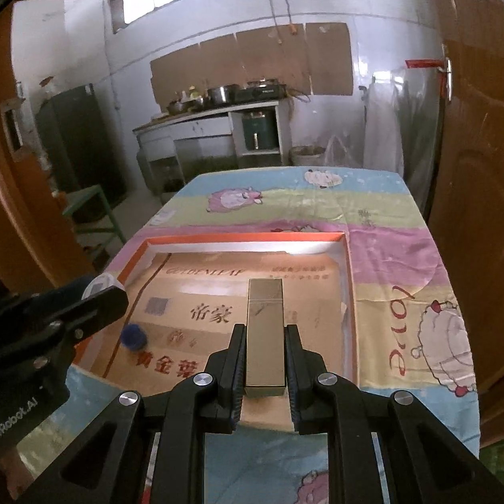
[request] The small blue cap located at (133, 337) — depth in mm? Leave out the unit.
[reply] 239
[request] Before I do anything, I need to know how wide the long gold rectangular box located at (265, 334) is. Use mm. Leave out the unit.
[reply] 17
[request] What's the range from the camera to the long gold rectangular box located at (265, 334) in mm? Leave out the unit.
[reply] 110
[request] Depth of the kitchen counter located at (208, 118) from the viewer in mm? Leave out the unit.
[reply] 1448
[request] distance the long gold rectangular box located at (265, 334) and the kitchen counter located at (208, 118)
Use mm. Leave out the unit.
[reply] 1755
